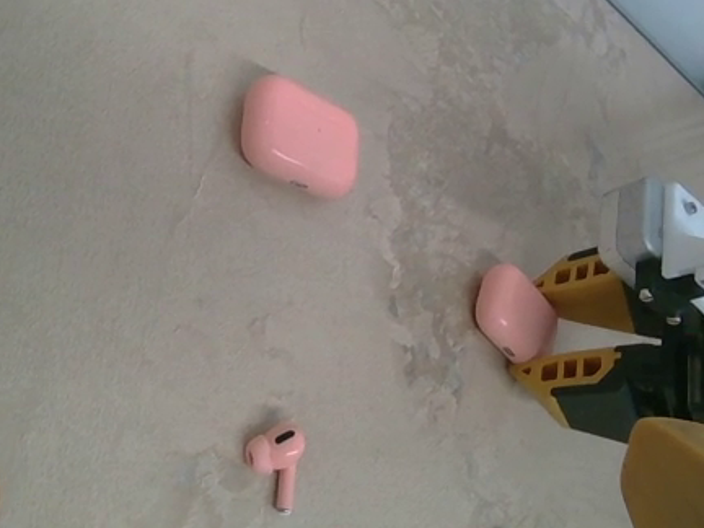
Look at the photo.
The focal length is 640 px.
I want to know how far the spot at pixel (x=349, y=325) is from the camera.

11.5 inches.

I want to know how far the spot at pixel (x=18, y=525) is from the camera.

7.1 inches.

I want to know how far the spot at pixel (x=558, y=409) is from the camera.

13.7 inches.

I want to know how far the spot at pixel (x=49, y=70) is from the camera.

8.3 inches.

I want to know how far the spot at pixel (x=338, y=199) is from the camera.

11.9 inches.

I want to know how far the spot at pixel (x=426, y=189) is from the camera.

13.9 inches.

